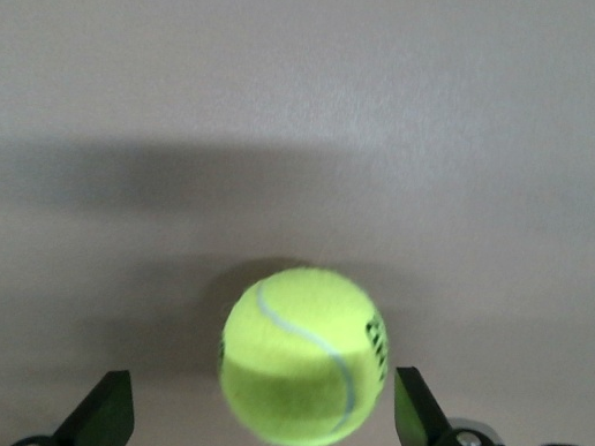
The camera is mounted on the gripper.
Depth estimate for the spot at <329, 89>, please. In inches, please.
That's 7.6 in.
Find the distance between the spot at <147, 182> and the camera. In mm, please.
Estimated at 198 mm.
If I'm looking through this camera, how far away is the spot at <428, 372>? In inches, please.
Its depth is about 8.5 in.
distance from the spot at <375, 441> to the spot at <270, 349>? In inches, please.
It comes to 4.1 in.
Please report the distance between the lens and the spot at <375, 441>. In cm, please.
Somewhere near 22.1 cm.
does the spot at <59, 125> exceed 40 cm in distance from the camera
no
